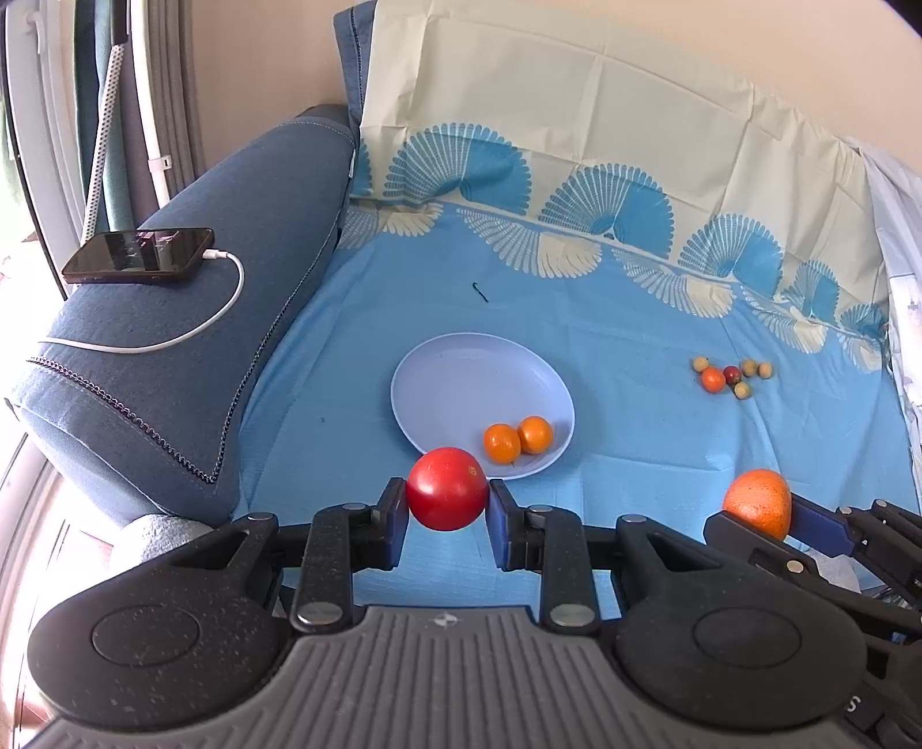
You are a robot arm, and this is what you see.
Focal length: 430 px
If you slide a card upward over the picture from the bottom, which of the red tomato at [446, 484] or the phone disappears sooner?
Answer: the red tomato
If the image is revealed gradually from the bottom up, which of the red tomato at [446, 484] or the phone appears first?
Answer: the red tomato
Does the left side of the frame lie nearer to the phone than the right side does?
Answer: yes
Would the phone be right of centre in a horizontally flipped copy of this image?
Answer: yes
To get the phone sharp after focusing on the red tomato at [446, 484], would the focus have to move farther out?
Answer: yes
